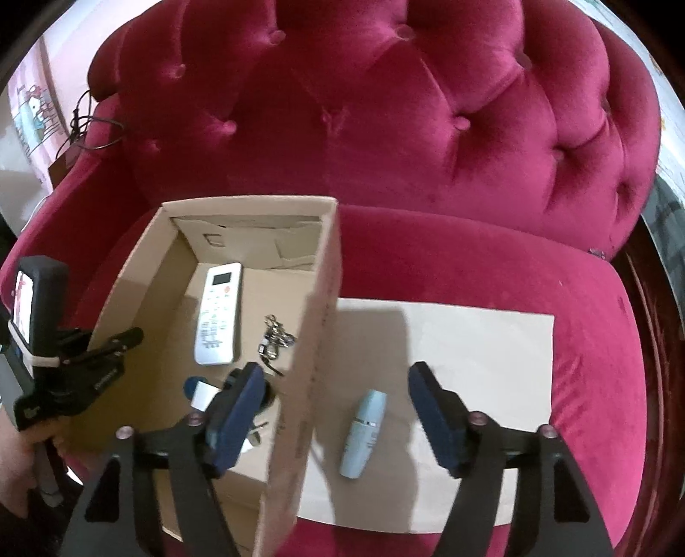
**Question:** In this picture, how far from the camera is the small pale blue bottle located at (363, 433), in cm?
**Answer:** 20.9 cm

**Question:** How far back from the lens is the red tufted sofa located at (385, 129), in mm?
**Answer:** 298 mm

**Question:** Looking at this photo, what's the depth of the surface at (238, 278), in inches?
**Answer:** 11.9 in

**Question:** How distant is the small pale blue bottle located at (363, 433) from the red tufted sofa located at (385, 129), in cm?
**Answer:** 35.7 cm

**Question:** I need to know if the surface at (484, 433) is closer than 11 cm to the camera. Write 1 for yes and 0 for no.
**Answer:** 1

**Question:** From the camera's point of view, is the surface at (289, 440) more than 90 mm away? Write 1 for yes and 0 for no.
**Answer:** 1

